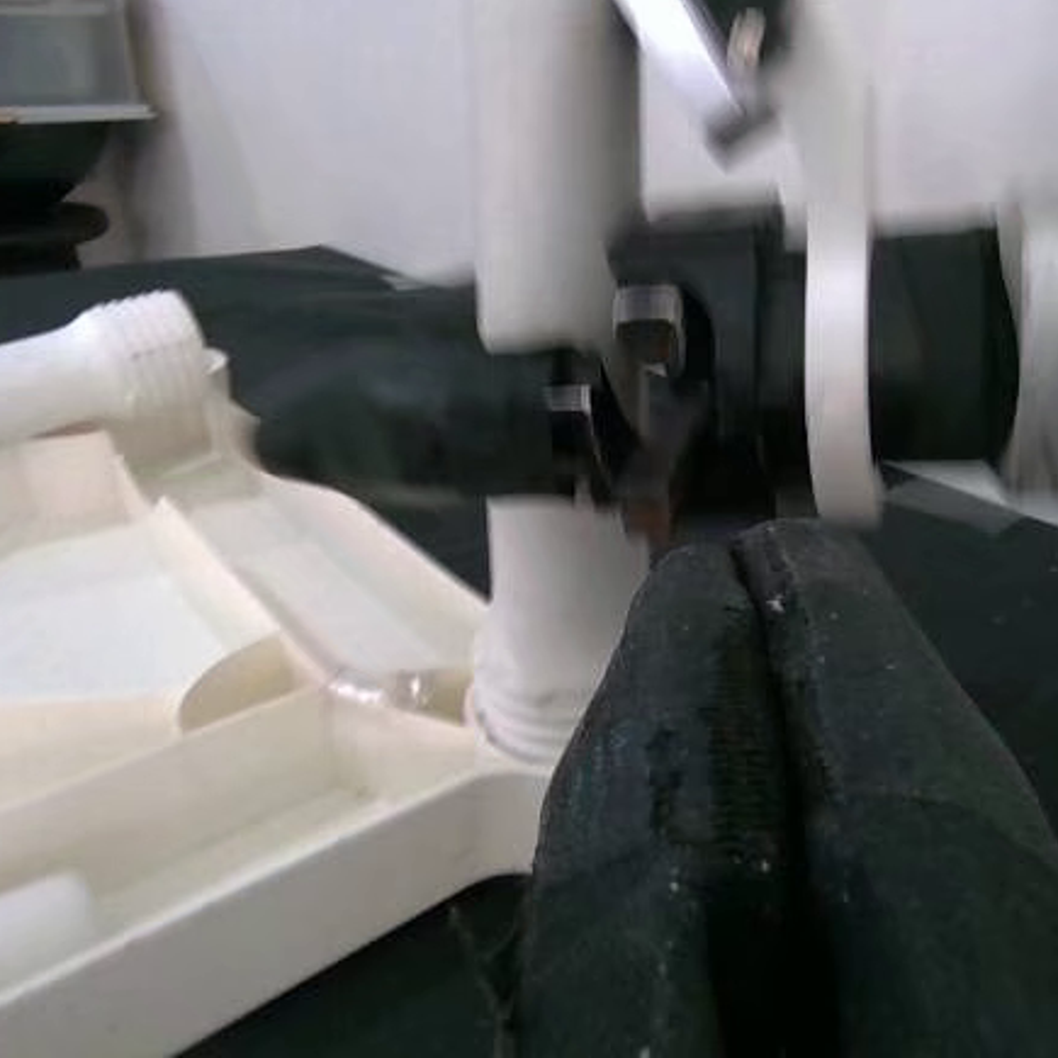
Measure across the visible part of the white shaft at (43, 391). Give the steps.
Real span ≈ 3.7 cm
Edges: (31, 339), (52, 429)
Span in pixels = √((52 − 31)² + (429 − 339)²) = 92 px
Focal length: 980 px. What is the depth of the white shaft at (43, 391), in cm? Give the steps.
Distance = focal length × real span ÷ span in pixels = 980 × 3.7 ÷ 92 = 39.4 cm
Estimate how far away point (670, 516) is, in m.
0.186
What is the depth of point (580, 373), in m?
0.178
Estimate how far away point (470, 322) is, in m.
0.192
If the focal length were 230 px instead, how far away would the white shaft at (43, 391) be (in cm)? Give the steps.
Distance = focal length × real span ÷ span in pixels = 230 × 3.7 ÷ 92 = 9.2 cm
